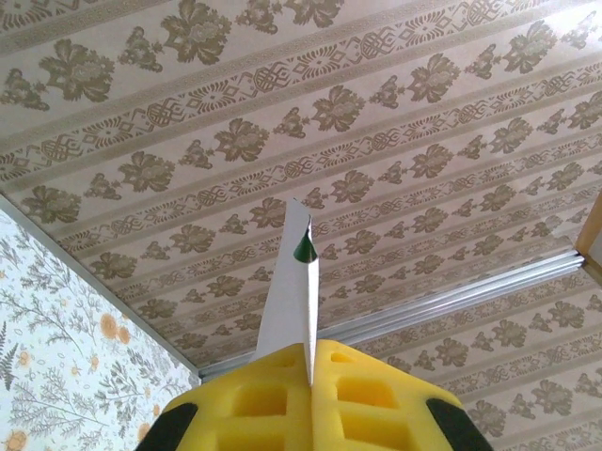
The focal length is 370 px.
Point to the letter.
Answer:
(293, 301)

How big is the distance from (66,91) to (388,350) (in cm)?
78.2

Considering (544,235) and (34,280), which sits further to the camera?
(544,235)

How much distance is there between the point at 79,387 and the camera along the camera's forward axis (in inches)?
18.26

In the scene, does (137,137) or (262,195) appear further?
(262,195)

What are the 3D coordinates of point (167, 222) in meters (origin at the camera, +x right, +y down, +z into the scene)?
(-0.209, -0.006, 0.561)

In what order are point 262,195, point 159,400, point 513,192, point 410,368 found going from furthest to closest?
point 410,368 > point 513,192 > point 159,400 > point 262,195

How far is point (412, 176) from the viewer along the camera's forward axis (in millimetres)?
609

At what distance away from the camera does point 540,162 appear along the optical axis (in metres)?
0.652

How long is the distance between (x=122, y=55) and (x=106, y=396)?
1.466ft

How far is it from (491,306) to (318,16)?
76.0 centimetres

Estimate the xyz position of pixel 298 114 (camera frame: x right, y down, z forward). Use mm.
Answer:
(-7, -149, 488)

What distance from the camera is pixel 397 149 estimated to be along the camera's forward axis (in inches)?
22.23

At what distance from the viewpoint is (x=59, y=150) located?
0.446 meters

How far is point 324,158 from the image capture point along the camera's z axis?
54.7cm

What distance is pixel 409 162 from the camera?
23.09 inches

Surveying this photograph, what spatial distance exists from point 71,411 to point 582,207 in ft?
3.210

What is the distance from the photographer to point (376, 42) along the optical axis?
0.444m
